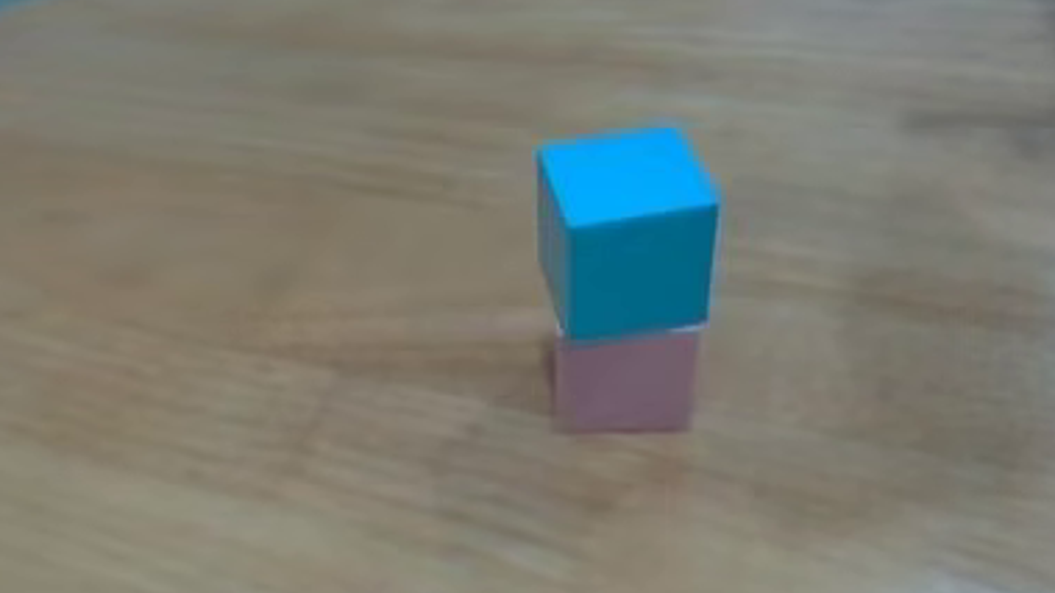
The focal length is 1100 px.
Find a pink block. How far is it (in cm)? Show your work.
Position in the image: (616, 382)
Endpoints: (555, 380), (694, 380)
Size in pixels = 694 - 555 = 139 px
True size ~ 3.0 cm
Depth = focal length * true size / size in pixels = 1100 * 3.0 / 139 = 23.7 cm
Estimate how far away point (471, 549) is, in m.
0.23
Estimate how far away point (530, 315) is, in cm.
28.4
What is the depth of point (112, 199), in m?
0.35
